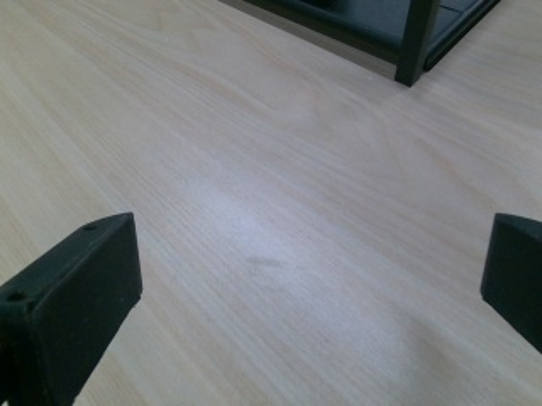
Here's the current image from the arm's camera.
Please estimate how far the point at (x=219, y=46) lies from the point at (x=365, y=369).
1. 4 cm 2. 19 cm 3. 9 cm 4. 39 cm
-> 2. 19 cm
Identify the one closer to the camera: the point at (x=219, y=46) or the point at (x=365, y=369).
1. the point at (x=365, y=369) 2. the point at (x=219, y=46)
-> 1. the point at (x=365, y=369)
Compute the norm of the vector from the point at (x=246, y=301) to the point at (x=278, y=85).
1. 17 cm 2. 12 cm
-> 2. 12 cm
